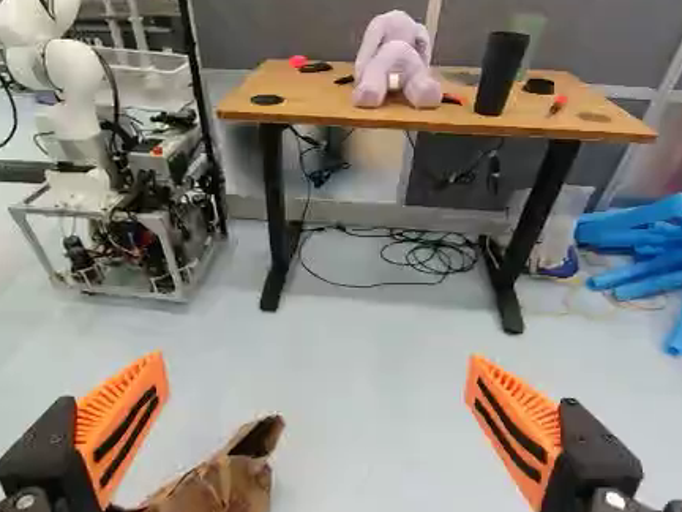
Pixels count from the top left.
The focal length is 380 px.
Relative to the camera, point (302, 158) sits at a depth of 1.7 metres.
Behind point (635, 29), at a greater camera distance, sits point (625, 195), by 0.3 metres.
The depth at point (559, 500) is 0.1 metres.
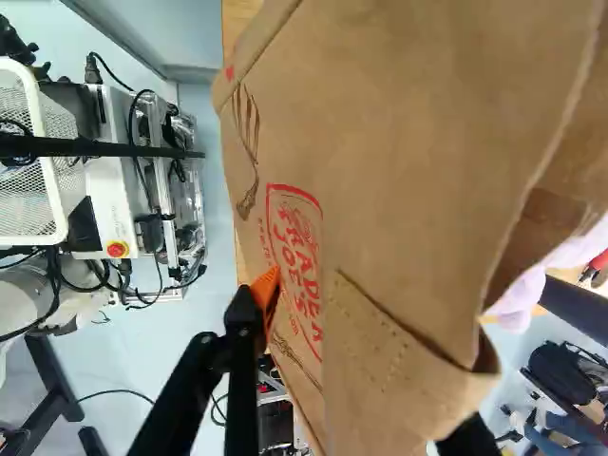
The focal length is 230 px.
Relative to the camera, point (225, 400) sits at a depth of 1.4 metres.
Behind point (77, 215), at a greater camera distance, sits point (501, 405), by 1.6 metres.
The depth at point (90, 224) is 0.5 metres.
